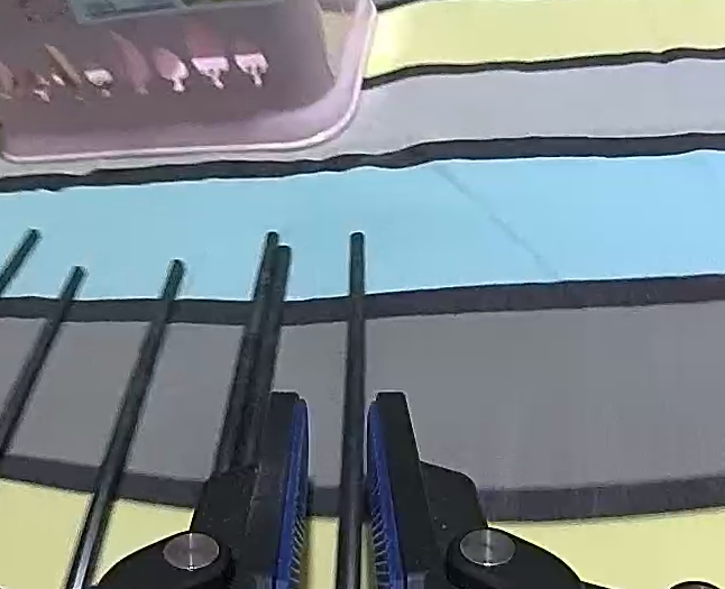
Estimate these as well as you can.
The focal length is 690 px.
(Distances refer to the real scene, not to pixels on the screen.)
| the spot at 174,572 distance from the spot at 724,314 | 5.4 inches |
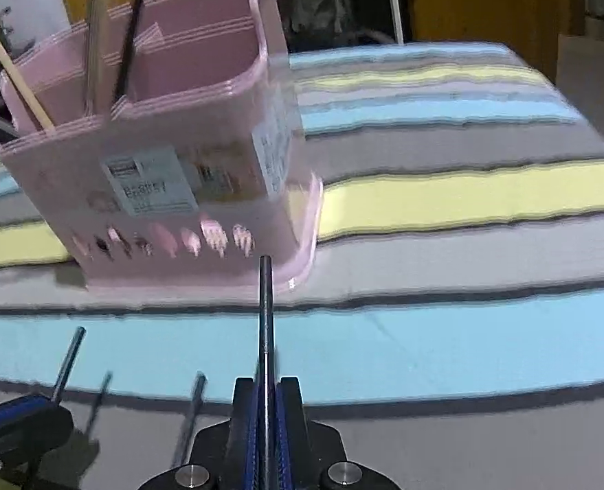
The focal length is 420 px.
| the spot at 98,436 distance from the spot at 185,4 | 8.9 inches |
